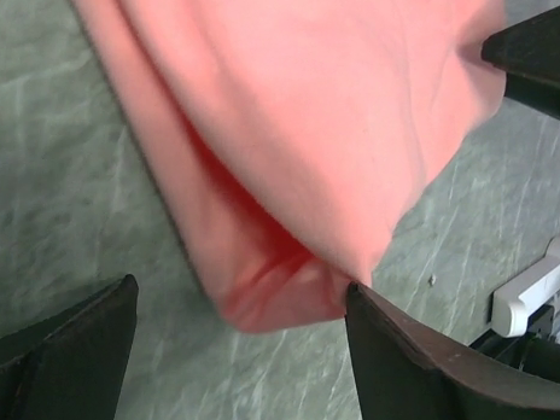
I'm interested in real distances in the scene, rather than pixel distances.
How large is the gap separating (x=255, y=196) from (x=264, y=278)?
0.033 m

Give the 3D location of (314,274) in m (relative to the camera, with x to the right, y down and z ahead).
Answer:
(0.012, 0.022, 0.160)

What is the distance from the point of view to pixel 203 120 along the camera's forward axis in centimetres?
13.8

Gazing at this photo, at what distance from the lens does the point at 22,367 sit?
78 millimetres

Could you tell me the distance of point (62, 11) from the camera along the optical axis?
126mm

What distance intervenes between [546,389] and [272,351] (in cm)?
14.7

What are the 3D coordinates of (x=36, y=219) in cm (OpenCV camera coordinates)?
(-6.7, 0.2, 12.7)

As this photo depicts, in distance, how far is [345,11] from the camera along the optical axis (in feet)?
0.580

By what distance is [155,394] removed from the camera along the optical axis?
0.531 ft

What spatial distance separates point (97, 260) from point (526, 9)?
37.0cm

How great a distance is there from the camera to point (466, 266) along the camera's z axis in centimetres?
34.8

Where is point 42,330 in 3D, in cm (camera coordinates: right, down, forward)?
(-5.1, 2.6, 9.7)

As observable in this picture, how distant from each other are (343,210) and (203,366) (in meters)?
0.082

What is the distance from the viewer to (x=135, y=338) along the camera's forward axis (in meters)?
0.154

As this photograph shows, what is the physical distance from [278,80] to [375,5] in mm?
80

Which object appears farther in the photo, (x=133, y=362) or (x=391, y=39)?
(x=391, y=39)

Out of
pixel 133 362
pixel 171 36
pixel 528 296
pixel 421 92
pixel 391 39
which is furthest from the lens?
pixel 528 296

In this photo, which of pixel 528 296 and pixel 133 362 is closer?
pixel 133 362

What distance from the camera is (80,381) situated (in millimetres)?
102

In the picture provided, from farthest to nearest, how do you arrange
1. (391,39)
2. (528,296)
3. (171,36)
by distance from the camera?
(528,296) > (391,39) > (171,36)

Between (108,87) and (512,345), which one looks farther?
(512,345)

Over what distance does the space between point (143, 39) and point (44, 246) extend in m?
0.064

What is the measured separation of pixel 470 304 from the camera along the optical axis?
0.364 metres
